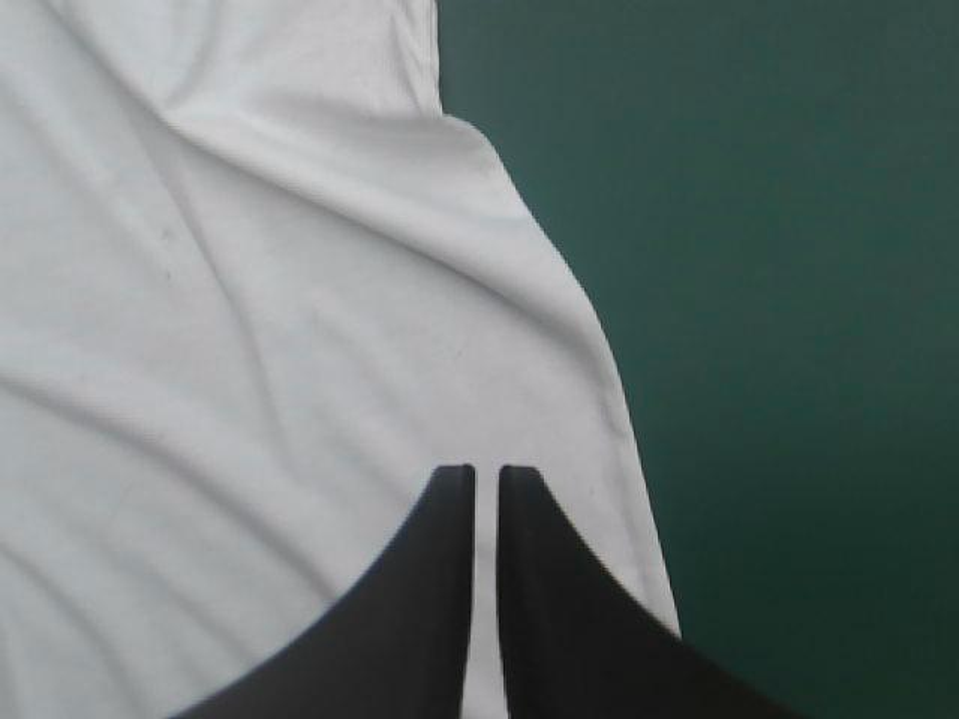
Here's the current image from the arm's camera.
With respect to the gripper tips, the lateral displacement of the T-shirt located at <224, 330> is 10 cm to the left.
For the fingertips to be even with the T-shirt located at <224, 330>, the arm must advance 16 cm.
